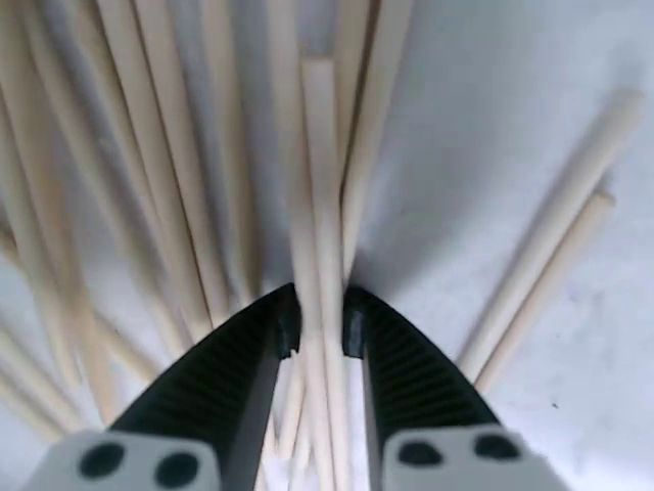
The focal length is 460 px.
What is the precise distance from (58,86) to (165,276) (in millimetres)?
52

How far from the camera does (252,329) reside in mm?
110

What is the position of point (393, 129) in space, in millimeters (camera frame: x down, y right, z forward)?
(-24, 16, 102)

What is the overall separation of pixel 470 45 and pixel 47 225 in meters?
0.109

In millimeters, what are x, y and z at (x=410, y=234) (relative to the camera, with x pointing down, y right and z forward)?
(-1, 22, 116)

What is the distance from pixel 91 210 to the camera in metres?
0.117

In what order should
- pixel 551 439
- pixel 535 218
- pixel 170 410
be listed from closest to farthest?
pixel 170 410 < pixel 535 218 < pixel 551 439

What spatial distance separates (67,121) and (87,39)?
0.019 meters

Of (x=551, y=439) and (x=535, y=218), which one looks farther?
(x=551, y=439)

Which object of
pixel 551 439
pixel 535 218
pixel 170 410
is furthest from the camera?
pixel 551 439

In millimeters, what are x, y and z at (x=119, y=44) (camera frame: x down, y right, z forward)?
(-40, -42, 96)

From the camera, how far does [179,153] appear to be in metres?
0.107

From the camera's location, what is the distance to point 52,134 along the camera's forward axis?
10.9 cm

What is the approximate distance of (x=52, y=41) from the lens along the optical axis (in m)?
0.099

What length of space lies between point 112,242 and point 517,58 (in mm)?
104

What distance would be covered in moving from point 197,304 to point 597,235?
0.335 ft

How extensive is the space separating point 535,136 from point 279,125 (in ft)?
0.180

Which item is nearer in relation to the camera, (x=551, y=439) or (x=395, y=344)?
(x=395, y=344)

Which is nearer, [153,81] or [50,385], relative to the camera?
[153,81]

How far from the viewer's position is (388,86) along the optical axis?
9.6 cm

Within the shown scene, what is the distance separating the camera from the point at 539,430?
14.4cm

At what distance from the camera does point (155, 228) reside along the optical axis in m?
0.118

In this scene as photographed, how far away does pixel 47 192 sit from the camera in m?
0.115
